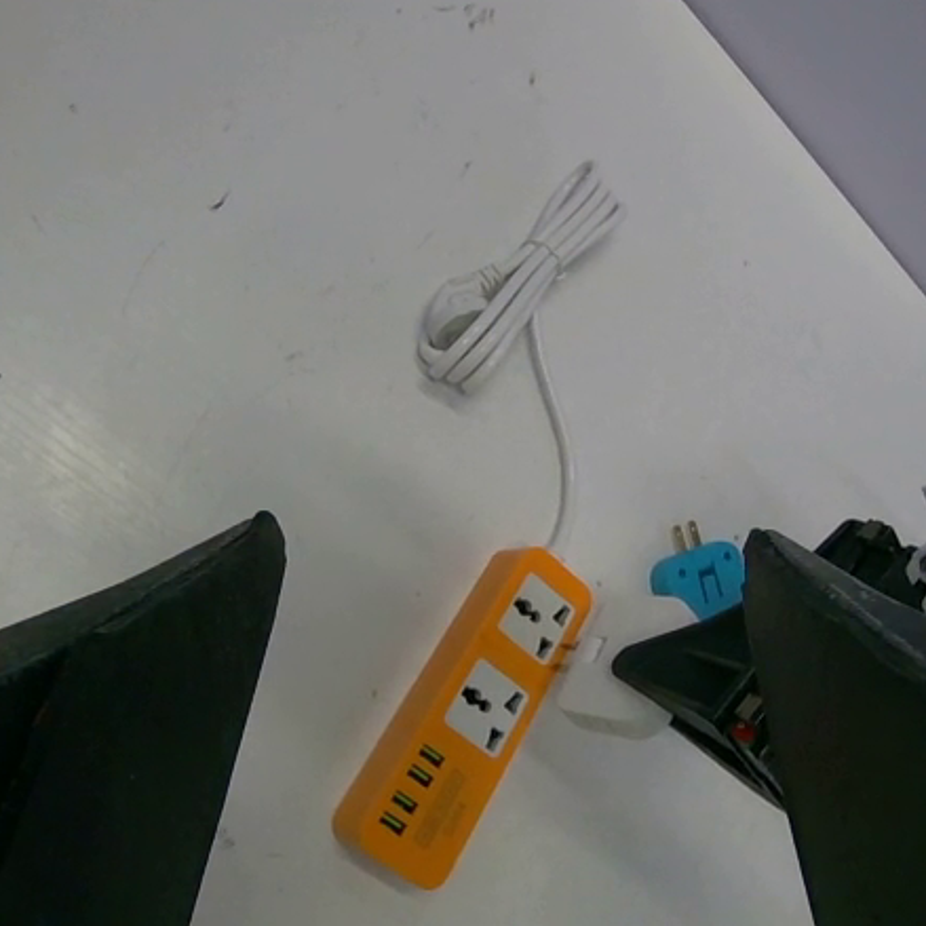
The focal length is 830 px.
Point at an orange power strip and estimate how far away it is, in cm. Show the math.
Position in the image: (422, 789)
Edges: (380, 863), (558, 562)
Size in pixels = √((558 - 380)² + (863 - 562)²) = 350 px
Physical size ≈ 15.7 cm
Distance from the camera = focal length × physical size / size in pixels = 830 × 15.7 / 350 = 37.2 cm
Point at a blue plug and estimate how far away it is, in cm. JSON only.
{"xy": [703, 576], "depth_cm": 49.2}
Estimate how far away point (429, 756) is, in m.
0.362
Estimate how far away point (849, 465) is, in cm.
61.2
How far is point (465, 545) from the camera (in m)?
0.427
